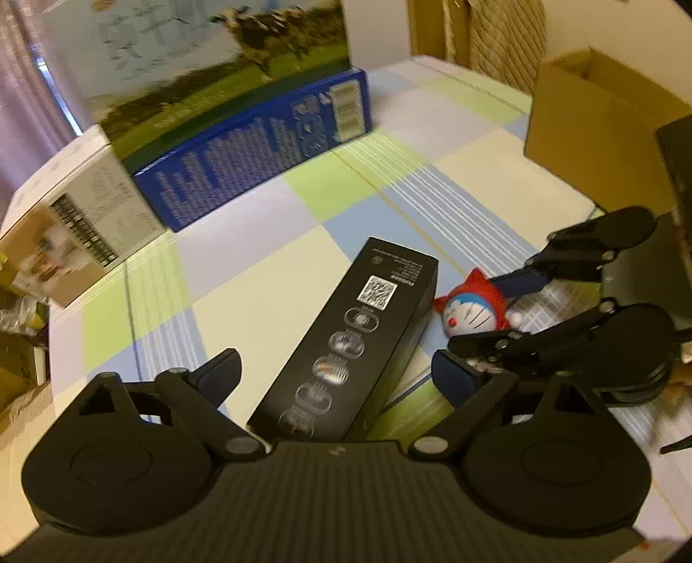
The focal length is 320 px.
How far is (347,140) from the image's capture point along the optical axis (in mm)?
381

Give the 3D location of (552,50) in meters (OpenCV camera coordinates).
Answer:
(0.636, -0.664, 0.619)

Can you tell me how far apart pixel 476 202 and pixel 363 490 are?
1.004ft

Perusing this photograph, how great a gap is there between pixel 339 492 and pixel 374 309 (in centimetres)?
11.7

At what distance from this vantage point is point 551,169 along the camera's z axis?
306 mm

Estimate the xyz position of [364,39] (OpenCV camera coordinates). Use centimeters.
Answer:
(6.7, -58.1, 64.4)

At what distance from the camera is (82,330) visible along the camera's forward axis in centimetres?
27.9

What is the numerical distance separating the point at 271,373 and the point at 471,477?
0.664 feet

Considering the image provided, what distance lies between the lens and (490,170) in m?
0.324

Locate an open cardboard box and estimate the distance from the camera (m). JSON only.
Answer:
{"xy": [596, 129], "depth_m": 0.219}

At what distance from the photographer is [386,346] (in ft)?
0.494

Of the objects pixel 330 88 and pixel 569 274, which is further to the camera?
pixel 330 88

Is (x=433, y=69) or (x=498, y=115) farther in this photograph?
(x=433, y=69)

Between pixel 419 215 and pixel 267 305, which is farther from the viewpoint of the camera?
pixel 419 215

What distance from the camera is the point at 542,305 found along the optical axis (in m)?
0.227

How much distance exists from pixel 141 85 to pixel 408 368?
327 mm

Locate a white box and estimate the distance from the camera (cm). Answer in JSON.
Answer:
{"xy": [73, 225], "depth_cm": 25.6}

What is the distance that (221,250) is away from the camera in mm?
312

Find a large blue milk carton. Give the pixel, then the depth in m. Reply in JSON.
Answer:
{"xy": [242, 108], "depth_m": 0.288}

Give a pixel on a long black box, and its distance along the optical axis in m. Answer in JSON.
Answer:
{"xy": [346, 338], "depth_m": 0.155}

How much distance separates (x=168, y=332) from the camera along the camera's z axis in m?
0.265
